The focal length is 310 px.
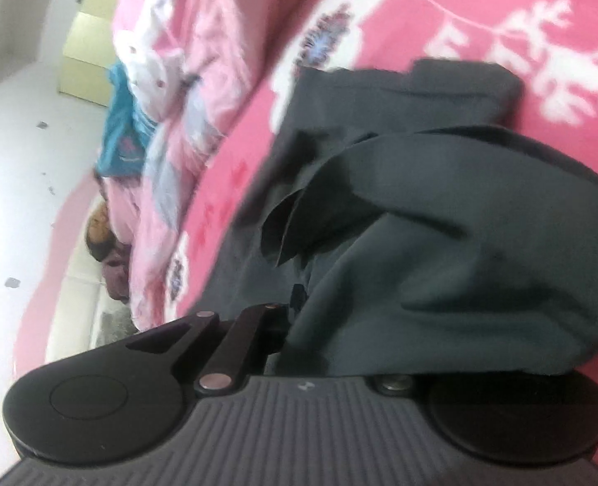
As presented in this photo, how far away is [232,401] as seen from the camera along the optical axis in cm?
5.3

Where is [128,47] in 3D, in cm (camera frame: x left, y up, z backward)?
(45.7, 50.3, -60.2)

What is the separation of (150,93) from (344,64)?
0.641 m

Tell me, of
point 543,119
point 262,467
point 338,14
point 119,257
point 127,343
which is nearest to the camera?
point 262,467

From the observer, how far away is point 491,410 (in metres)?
0.044

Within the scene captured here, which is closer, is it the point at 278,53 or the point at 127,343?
the point at 127,343

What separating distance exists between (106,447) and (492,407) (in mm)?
69

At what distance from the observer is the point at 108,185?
37.04 inches

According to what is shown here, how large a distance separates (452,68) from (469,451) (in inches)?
5.87

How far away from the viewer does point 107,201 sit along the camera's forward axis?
100.2 cm

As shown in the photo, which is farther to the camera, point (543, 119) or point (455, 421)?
point (543, 119)

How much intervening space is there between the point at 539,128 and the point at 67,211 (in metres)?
1.809

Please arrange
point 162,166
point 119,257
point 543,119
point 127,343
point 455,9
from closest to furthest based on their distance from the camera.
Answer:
1. point 127,343
2. point 543,119
3. point 455,9
4. point 162,166
5. point 119,257

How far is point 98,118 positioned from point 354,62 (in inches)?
93.90

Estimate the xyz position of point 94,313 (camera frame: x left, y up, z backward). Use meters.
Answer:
(0.880, -0.317, -1.096)

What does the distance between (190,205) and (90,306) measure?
31.31 inches

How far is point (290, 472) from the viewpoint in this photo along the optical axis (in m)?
0.037

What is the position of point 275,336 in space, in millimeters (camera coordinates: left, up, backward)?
(7, -28, -91)

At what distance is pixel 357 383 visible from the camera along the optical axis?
0.191ft

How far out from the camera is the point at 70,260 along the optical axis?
117.1cm

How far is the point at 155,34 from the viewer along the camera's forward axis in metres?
0.563

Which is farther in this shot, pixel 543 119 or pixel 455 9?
pixel 455 9

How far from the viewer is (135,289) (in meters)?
0.824
